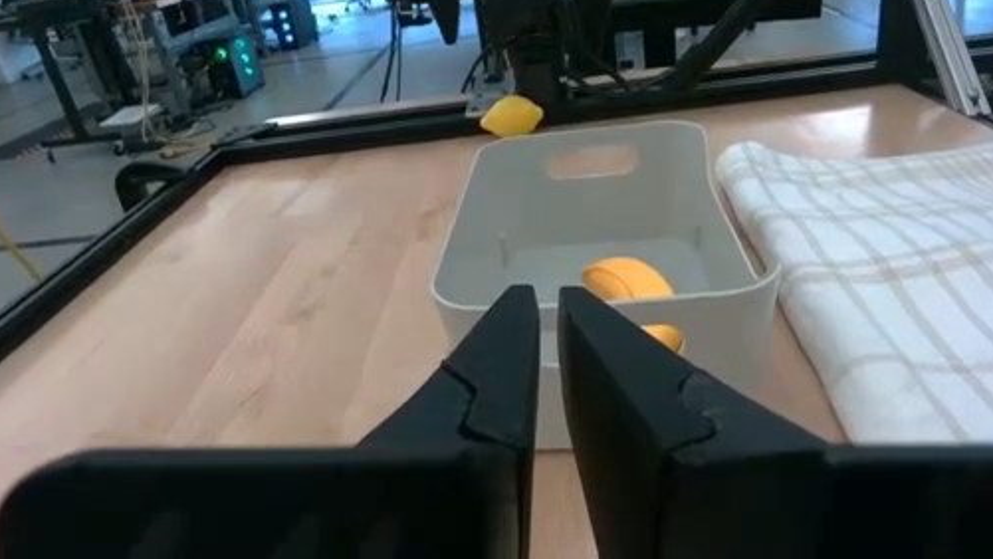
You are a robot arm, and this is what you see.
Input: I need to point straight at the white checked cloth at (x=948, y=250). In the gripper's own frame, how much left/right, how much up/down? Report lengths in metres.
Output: It's 0.229 m right and 0.080 m down.
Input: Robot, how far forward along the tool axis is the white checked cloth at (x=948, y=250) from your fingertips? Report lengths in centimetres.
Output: 21.1 cm or so.
